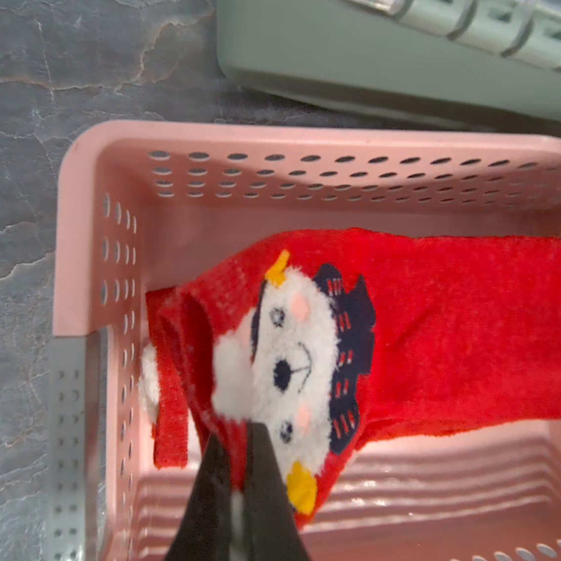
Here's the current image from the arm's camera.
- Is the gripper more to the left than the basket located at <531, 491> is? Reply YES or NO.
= YES
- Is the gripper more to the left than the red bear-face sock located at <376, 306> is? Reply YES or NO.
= YES
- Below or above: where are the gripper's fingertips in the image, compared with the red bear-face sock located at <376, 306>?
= below
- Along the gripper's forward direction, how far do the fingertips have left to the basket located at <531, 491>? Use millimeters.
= 69
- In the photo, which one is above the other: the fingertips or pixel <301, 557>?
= the fingertips
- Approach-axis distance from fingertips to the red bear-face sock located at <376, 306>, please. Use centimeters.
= 5.2
